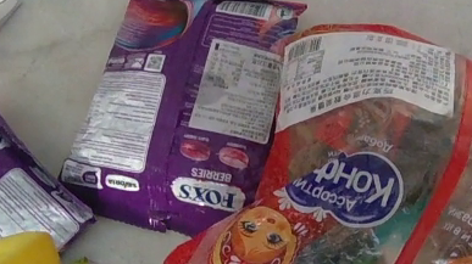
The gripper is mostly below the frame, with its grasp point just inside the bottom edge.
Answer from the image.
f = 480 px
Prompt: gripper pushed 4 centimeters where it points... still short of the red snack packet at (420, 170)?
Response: Yes

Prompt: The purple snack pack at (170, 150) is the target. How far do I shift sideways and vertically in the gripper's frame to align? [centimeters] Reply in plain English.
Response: The alignment correction needed for the purple snack pack at (170, 150) in the gripper's own frame is 7.3 centimeters left and 9.4 centimeters down.

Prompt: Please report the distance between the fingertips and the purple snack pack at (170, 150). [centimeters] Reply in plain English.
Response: The purple snack pack at (170, 150) is located 20.7 centimeters from the end effector's fingertips.

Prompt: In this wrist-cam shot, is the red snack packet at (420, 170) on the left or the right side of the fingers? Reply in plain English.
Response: To bring the tool in line with the red snack packet at (420, 170), nudge it right.

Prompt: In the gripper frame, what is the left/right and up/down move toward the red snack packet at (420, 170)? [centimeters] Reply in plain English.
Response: The sideways and vertical offset from the gripper's axis to the red snack packet at (420, 170) is 5.3 centimeters right and 5.1 centimeters down.

